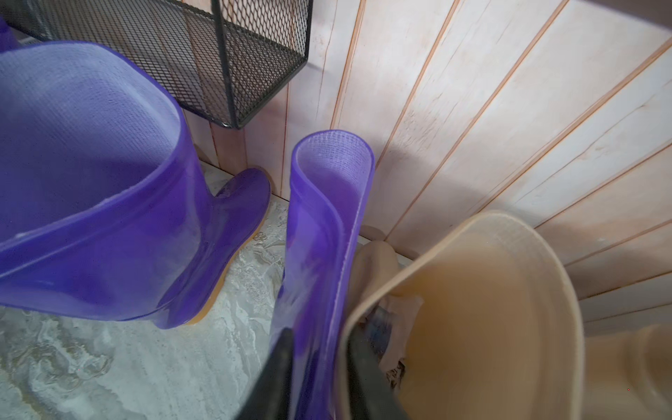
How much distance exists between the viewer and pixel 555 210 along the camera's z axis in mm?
279

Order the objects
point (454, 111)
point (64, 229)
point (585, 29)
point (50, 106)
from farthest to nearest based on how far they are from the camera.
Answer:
point (454, 111) > point (585, 29) > point (50, 106) > point (64, 229)

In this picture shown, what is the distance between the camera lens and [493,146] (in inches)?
10.37

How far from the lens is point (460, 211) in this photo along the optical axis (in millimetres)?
339

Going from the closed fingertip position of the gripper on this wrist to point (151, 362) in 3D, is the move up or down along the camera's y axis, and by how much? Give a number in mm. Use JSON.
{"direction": "down", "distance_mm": 127}

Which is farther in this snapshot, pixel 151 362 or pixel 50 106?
pixel 151 362

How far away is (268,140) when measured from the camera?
40.1 centimetres

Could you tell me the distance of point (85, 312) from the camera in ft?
0.45

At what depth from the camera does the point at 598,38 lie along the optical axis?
0.18m

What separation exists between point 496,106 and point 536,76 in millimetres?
35

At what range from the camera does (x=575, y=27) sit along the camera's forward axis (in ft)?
0.60

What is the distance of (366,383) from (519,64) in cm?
27.6

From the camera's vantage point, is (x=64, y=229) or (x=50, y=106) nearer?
(x=64, y=229)

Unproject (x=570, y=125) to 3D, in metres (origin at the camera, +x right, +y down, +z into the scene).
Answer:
(0.237, -0.072, 0.223)

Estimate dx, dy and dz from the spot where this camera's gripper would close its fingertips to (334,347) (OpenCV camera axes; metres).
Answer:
(0.003, -0.010, -0.023)

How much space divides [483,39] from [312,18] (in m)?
0.17

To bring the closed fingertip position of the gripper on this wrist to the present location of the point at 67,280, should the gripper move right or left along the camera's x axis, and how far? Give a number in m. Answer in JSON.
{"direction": "left", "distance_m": 0.118}

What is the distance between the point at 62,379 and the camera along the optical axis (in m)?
0.27

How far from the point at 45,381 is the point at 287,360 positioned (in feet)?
1.25

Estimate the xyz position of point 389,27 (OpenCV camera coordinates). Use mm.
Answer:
(66, -165, 231)

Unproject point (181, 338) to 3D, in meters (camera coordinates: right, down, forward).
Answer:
(-0.183, 0.158, 0.304)

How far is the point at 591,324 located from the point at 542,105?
36.9cm

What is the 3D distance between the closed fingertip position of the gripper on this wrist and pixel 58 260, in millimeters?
115

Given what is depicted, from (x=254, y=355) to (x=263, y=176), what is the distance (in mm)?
263

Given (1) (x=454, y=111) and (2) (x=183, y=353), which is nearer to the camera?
(1) (x=454, y=111)

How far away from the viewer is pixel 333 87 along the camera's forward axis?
0.29 m

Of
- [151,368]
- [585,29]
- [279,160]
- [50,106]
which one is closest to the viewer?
[50,106]
